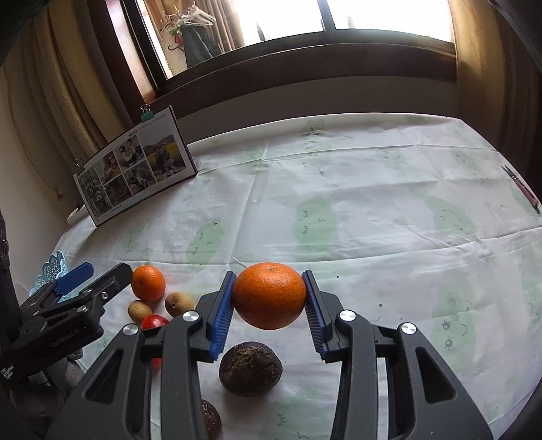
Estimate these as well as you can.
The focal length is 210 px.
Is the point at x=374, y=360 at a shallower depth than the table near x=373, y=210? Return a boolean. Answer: True
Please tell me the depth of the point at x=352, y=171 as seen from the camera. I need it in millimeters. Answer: Maybe 245 millimeters.
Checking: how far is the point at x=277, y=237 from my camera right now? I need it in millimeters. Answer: Maybe 206 millimeters.
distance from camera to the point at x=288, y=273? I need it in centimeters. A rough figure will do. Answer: Depth: 10 centimeters.
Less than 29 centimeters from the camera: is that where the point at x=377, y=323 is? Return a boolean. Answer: True
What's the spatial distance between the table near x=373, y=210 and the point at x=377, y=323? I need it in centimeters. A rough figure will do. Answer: They're about 12 centimeters apart.
